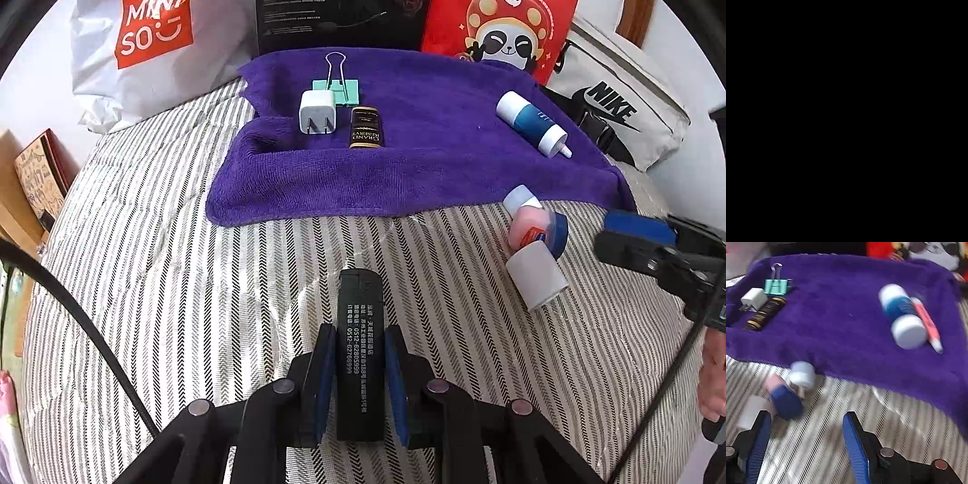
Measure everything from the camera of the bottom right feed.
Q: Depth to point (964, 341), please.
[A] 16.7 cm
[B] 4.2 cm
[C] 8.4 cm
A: A
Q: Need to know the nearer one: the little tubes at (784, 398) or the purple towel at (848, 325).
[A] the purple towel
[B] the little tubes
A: B
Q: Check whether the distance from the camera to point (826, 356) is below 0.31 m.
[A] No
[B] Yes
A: B
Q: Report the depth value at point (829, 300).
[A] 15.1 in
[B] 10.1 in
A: B
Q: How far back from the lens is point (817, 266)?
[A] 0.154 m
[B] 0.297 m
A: B
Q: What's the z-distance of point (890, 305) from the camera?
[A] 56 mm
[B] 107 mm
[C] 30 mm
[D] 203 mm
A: D
